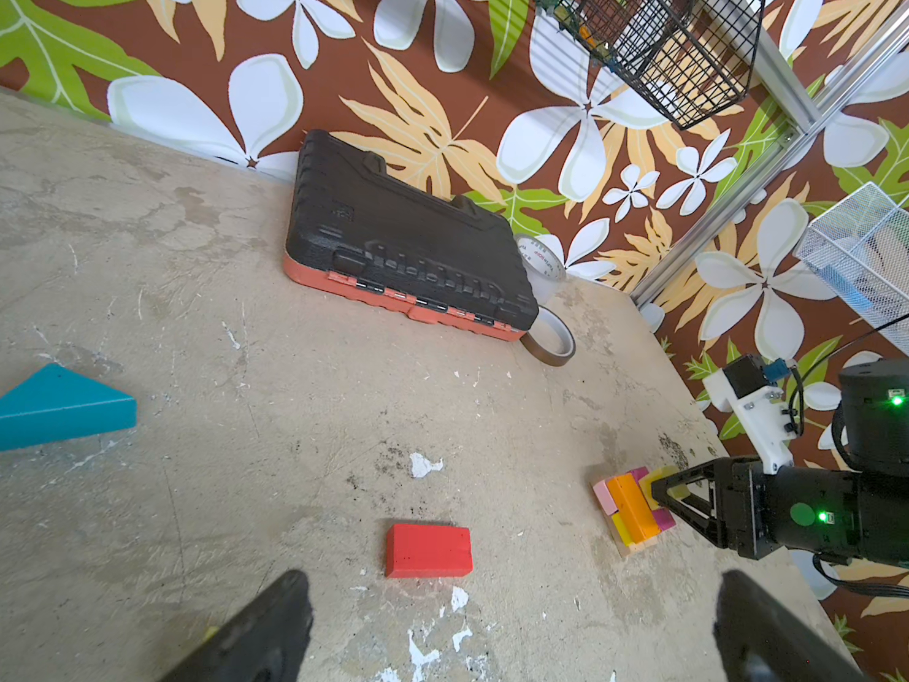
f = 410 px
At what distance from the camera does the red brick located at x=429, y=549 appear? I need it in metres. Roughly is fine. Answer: Maybe 0.29 metres.
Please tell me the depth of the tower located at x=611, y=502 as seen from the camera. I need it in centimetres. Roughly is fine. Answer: Estimated at 41 centimetres.
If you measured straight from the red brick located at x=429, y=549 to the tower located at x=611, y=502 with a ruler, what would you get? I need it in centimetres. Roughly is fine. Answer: Around 19 centimetres.
